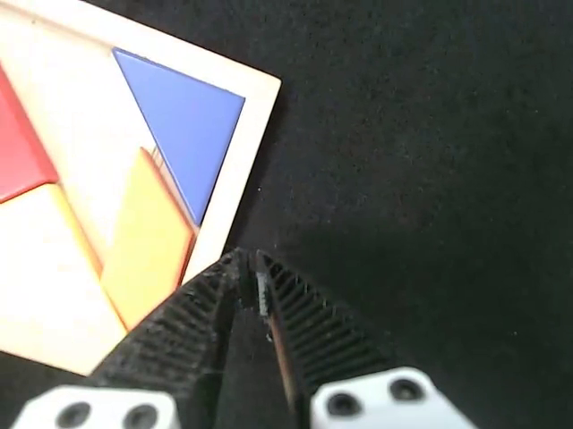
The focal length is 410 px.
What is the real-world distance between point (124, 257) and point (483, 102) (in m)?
0.145

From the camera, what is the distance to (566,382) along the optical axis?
0.164 metres

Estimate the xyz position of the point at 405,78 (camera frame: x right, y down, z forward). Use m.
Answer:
(0.047, -0.049, 0.154)

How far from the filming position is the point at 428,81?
0.507ft

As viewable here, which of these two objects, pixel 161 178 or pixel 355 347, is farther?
pixel 161 178

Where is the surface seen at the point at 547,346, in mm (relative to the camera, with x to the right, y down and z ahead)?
(106, 55, 162)

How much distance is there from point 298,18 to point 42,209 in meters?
0.114

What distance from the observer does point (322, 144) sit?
0.153 m

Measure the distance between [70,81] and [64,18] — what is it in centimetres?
2.2

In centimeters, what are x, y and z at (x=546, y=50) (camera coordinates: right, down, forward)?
(10.2, -6.1, 15.6)

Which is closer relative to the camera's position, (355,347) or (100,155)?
(355,347)

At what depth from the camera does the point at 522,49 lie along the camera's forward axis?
156 mm

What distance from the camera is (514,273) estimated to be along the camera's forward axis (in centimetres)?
16.0

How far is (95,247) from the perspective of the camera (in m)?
0.146

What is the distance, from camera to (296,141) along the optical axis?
0.499 feet

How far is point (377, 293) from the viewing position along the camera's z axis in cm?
15.6

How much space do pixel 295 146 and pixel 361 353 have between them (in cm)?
8.5

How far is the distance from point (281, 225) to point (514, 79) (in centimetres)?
10.5

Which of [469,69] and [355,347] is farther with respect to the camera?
[469,69]

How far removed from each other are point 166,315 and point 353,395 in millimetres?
49

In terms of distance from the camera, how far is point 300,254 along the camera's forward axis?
15.4 centimetres
